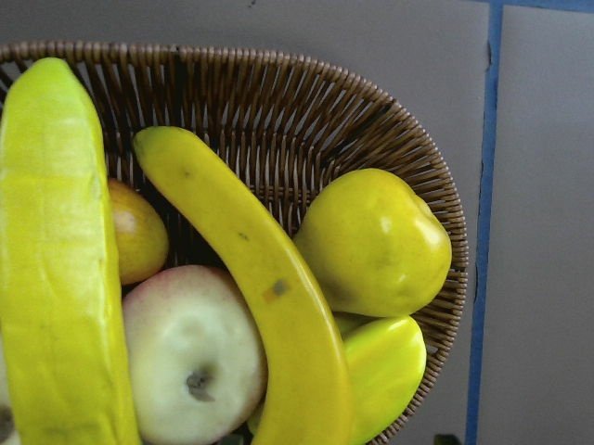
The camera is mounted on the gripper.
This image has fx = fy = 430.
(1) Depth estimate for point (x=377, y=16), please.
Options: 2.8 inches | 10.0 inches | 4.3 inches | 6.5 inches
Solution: 10.0 inches
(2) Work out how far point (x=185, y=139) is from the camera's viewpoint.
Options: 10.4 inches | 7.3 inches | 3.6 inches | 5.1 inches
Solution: 7.3 inches
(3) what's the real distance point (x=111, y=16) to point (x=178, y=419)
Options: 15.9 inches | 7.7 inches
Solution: 7.7 inches
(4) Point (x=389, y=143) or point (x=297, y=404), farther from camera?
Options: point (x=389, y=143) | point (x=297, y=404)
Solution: point (x=389, y=143)
